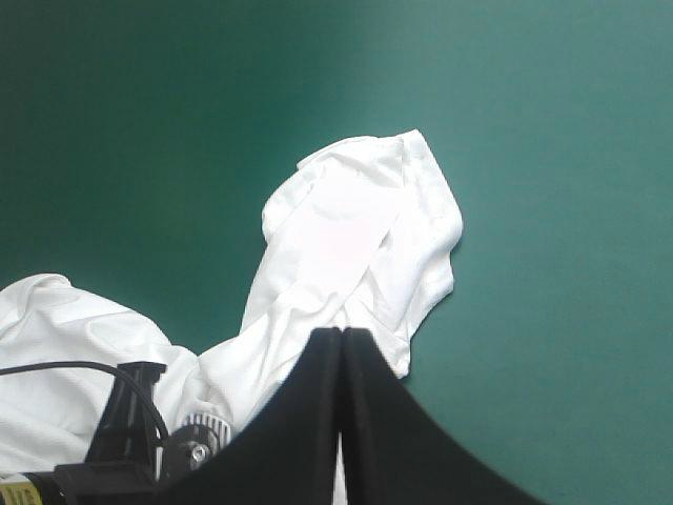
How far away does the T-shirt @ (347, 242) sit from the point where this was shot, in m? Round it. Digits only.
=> 0.43
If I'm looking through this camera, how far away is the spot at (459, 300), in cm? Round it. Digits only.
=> 41
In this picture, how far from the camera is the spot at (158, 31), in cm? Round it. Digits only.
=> 60
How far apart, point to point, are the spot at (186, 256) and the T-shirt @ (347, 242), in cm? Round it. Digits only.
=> 15
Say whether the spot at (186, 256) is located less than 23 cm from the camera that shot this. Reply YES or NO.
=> NO
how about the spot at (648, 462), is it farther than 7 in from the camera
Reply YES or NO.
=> YES
